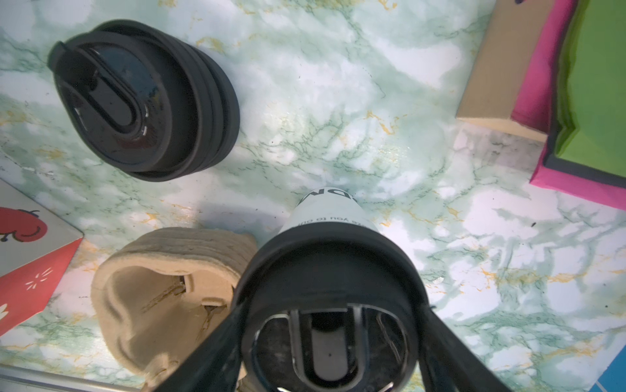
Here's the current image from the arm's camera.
For this photo, is the black lid at (324, 268) or pixel (439, 229) closer to the camera? The black lid at (324, 268) is nearer.
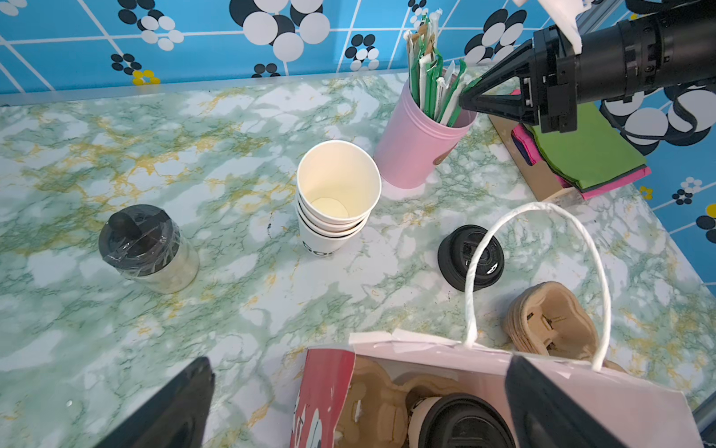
For this photo, is the cardboard carrier at (374, 418) or the takeout coffee at (466, 442) closer to the camera? The takeout coffee is nearer.
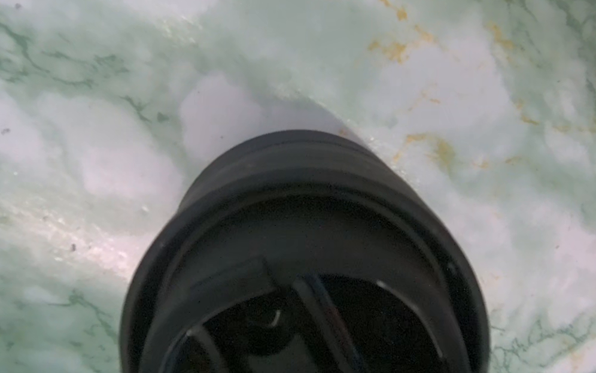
For this photo, is pixel (558, 303) or pixel (249, 90) closer to the camera? Pixel (249, 90) is nearer.
